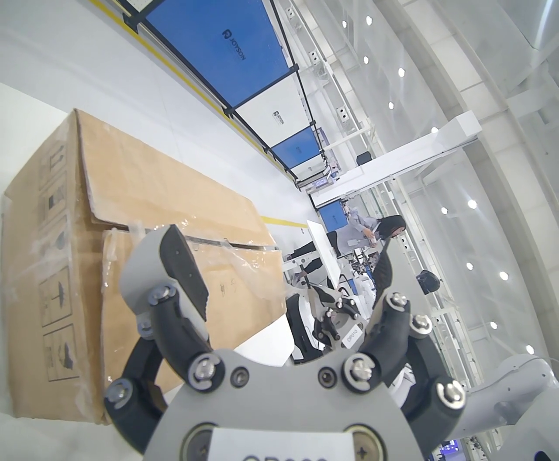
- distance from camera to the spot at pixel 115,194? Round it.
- Looking through the camera, the spot at pixel 115,194 is about 16 centimeters away.
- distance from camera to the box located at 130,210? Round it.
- Looking through the camera, the box located at 130,210 is about 17 centimeters away.
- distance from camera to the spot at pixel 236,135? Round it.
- Looking through the camera, the spot at pixel 236,135 is about 308 centimeters away.
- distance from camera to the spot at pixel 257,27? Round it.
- Looking through the camera, the spot at pixel 257,27 is about 203 centimeters away.
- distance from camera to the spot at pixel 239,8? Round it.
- Looking through the camera, the spot at pixel 239,8 is about 180 centimeters away.
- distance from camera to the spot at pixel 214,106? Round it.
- Looking through the camera, the spot at pixel 214,106 is about 270 centimeters away.
